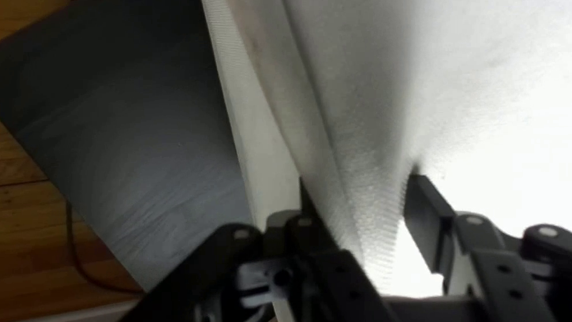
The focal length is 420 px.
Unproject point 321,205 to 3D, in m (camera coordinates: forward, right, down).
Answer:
(0.151, 0.013, 0.016)

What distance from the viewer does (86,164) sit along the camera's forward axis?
0.447 m

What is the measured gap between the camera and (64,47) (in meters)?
0.405

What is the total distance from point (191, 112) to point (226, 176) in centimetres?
8.5

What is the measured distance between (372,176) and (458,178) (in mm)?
46

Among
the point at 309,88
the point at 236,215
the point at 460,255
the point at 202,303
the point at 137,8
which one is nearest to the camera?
the point at 202,303

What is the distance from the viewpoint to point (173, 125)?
18.00 inches

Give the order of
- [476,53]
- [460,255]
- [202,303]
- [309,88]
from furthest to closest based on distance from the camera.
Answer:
1. [476,53]
2. [309,88]
3. [460,255]
4. [202,303]

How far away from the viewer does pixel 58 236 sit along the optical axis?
925 millimetres

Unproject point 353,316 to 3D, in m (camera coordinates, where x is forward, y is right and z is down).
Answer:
(0.081, 0.013, 0.030)

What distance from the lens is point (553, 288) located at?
11.7 cm

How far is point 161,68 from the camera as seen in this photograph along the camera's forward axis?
1.422ft

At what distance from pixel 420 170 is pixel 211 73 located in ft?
1.059

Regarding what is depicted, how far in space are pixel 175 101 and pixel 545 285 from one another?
0.394 m

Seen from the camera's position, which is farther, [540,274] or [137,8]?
[137,8]

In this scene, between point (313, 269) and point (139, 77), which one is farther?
point (139, 77)

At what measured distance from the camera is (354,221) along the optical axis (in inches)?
6.13

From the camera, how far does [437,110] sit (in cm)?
17.0

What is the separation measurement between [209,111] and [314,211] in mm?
344

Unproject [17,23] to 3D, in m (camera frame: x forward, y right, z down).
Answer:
(0.785, -0.500, -0.256)

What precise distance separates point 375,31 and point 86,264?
977mm

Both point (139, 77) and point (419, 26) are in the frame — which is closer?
point (419, 26)

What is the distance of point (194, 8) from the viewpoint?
421 millimetres
